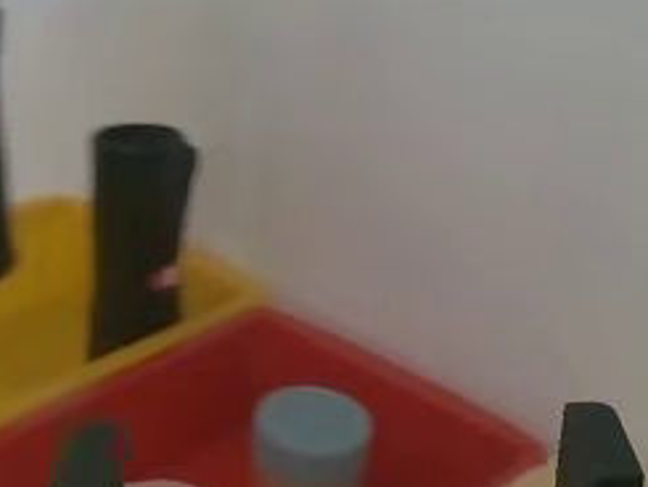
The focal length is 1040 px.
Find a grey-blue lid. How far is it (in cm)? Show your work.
Pixel: (308, 427)
Opposite edges: (255, 436), (371, 436)
Span in the image = 371 − 255 = 116 px
True span ≈ 4.9 cm
Distance = focal length × true span ÷ span in the image = 1040 × 4.9 ÷ 116 = 43.9 cm
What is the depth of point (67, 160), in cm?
68.8
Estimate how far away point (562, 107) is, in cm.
44.8
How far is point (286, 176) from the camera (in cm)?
56.3
